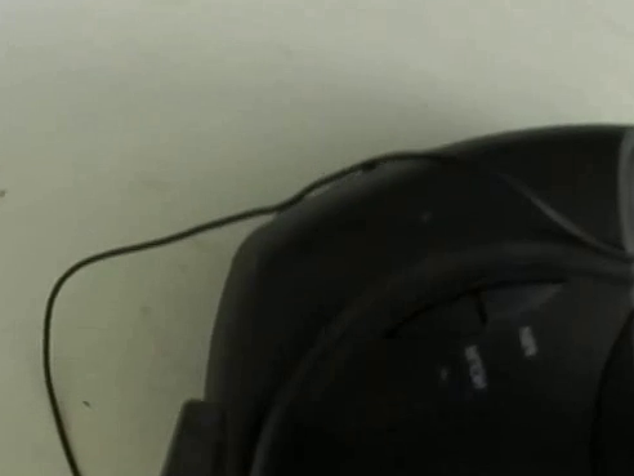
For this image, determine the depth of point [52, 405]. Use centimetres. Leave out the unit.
20.2
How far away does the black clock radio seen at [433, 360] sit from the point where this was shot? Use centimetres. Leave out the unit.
15.8
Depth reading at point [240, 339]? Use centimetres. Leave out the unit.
17.1
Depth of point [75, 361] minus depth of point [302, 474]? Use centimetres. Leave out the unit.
4.3
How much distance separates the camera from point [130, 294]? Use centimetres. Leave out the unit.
20.4
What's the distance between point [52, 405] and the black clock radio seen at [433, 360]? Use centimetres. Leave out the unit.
9.0
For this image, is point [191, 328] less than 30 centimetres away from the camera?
yes
